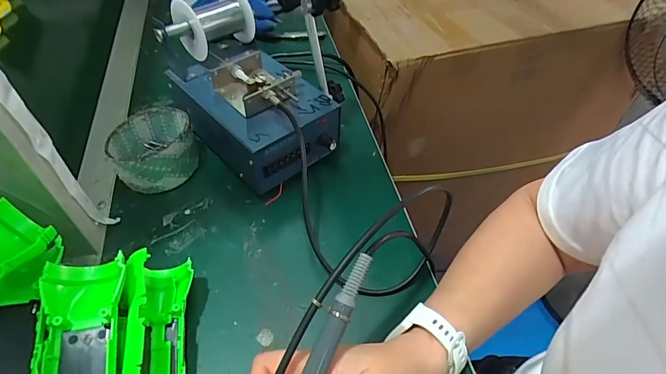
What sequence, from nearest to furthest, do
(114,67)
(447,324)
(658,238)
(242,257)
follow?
(658,238), (447,324), (242,257), (114,67)

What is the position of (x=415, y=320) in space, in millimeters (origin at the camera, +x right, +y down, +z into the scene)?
(58, 94, 287)

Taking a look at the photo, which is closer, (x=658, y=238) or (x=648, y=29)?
(x=658, y=238)

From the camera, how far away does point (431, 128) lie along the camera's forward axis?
641 millimetres

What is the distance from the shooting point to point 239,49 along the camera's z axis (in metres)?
0.506

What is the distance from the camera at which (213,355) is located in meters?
0.328

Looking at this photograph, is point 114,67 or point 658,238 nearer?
point 658,238

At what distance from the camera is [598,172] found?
0.294 meters

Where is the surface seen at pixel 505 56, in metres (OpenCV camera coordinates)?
(0.242, -0.183, 0.574)

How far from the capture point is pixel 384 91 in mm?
581

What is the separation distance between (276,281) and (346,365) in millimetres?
143

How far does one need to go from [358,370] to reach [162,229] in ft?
0.844

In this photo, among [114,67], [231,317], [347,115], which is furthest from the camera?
[114,67]

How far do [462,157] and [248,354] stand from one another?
51.4 centimetres

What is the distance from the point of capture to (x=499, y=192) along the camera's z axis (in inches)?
32.02

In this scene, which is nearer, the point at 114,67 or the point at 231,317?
the point at 231,317

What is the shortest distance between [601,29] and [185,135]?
0.621 metres

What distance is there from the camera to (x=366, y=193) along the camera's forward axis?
46.7cm

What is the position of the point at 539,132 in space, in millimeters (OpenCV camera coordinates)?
(361, -96, 717)

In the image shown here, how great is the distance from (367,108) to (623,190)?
1.244ft

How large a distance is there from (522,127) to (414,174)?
19.5 cm

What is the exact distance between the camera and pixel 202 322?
1.129 feet

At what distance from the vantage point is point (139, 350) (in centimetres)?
27.2
